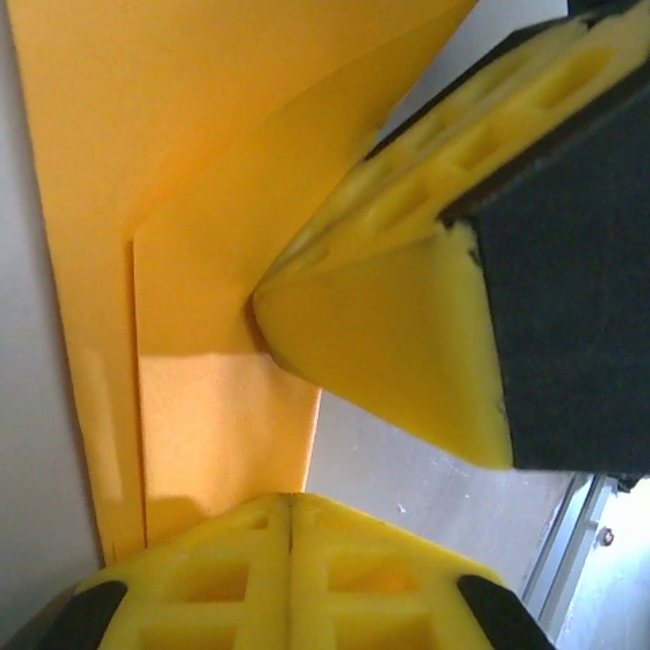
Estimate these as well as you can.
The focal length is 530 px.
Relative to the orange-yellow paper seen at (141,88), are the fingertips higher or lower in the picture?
The fingertips are lower in the picture.

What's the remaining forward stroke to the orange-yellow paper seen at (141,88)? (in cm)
Estimated 0.6 cm.

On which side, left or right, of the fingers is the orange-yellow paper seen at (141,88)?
Pretty sure it's left.

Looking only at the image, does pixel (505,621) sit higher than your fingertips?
No.

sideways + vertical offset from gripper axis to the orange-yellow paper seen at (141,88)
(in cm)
Move the gripper 2.0 cm to the left and 7.0 cm up.

